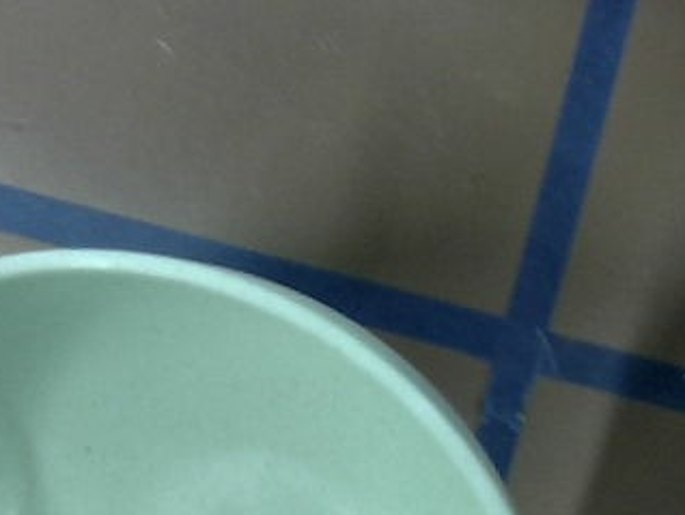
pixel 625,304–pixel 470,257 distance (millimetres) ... 36
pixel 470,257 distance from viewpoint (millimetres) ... 217
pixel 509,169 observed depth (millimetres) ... 213
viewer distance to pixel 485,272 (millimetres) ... 216
